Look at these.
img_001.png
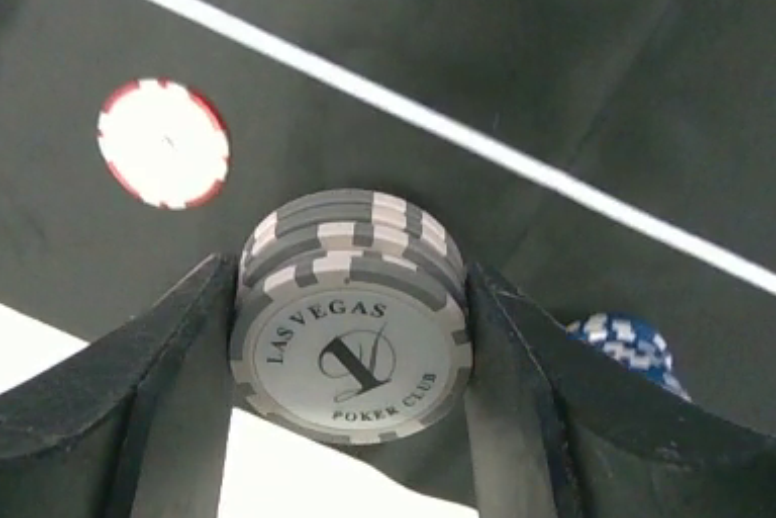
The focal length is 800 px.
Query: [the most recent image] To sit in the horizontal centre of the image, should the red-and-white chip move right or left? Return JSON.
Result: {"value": "right"}
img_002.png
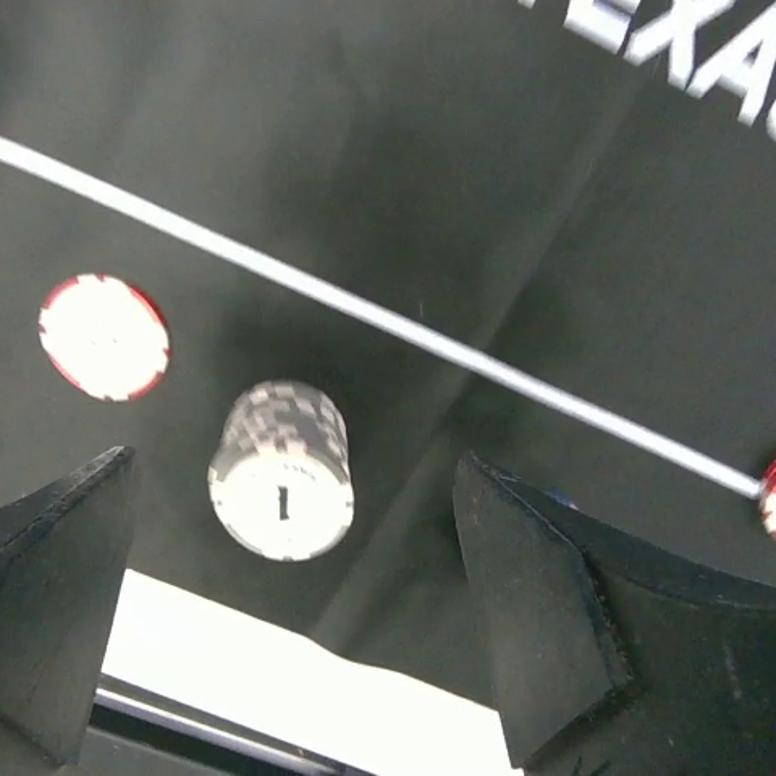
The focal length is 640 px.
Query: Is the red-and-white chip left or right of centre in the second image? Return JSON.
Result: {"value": "left"}
